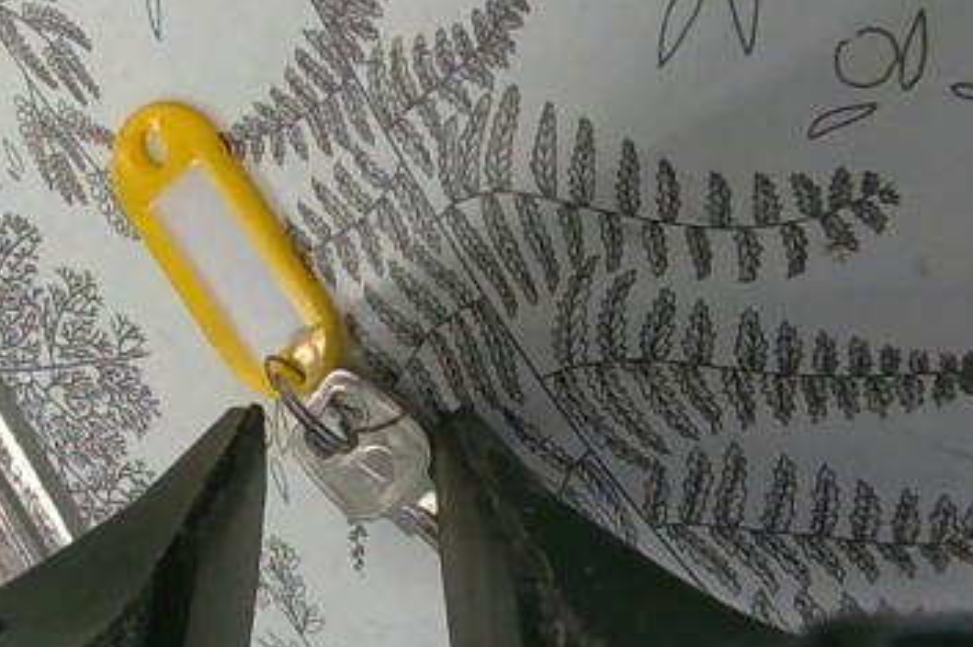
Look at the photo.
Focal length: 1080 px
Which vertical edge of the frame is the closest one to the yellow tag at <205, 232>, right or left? left
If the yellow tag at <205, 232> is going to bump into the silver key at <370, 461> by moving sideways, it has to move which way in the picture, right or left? right
